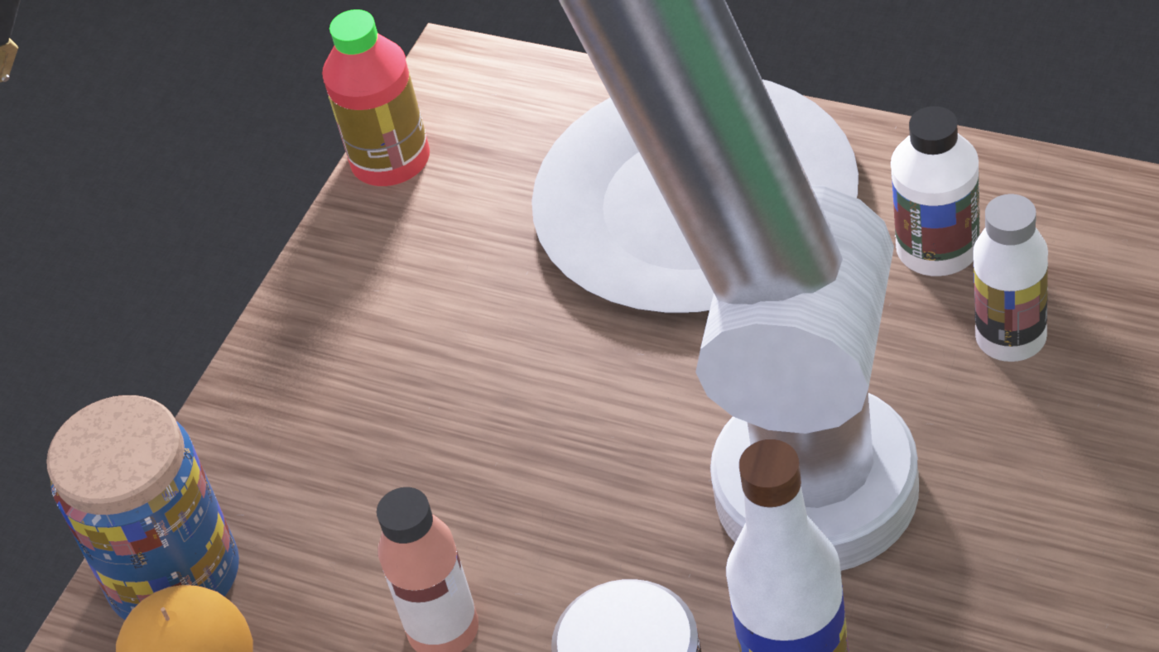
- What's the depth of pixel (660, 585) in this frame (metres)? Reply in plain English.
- 1.38 m, roughly.
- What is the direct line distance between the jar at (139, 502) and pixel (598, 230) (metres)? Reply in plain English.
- Approximately 0.40 m.
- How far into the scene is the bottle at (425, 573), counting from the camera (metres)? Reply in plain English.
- 1.34 m from the camera.
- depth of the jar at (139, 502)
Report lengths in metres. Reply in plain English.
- 1.36 m from the camera.
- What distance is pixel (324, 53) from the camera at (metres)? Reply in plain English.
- Depth: 3.17 m.
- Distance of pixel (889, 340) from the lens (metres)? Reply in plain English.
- 1.52 m or so.
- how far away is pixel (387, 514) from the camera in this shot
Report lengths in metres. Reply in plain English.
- About 1.33 m.
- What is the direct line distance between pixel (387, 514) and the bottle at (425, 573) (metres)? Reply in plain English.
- Somewhere around 0.04 m.
